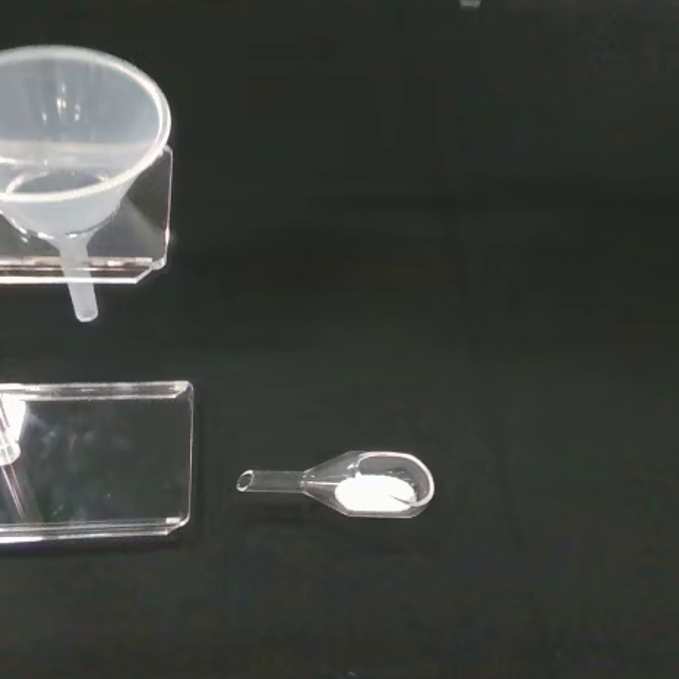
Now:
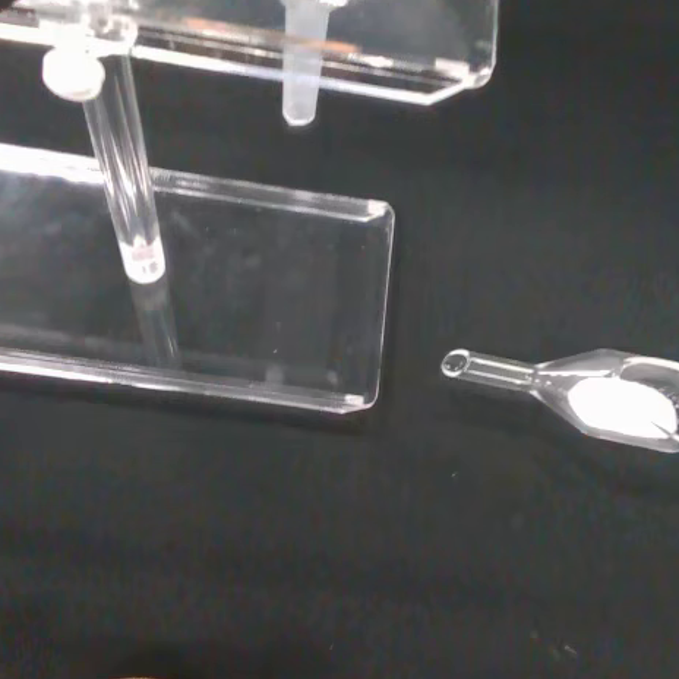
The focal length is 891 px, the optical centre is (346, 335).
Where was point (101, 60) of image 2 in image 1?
out of view
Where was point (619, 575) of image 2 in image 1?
[385, 611]
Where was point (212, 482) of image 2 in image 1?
[68, 599]
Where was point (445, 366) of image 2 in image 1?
[238, 484]
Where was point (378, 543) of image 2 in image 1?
[201, 621]
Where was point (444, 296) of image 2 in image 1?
[236, 438]
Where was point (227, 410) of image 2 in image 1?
[76, 546]
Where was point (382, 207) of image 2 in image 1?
[185, 384]
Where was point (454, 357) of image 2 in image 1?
[244, 477]
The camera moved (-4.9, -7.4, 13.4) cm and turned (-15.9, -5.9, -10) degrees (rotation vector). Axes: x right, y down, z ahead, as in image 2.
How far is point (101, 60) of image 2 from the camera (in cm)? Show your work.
Same point in image 1: out of view, so can't triangulate
Depth by eye ≈ 23.7 cm
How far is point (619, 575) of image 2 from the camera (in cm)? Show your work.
Same point in image 1: (385, 611)
Lens distortion: small
Corrected for the turn = (385, 611) rotated by (15.9, 5.9, 10) degrees = (448, 368)
Parallax in y = 368 - 575 = -207 px
Pixels from centre = 368 - 335 = 33 px
Depth = (focal length × move down - pixels from centre × move ahead) / parallax = (891 × (-7.4) - 33 × 13.4) / (-207) = (-6593.4 - 442.2) / (-207) = -7035.6 / (-207) = 34.0 cm
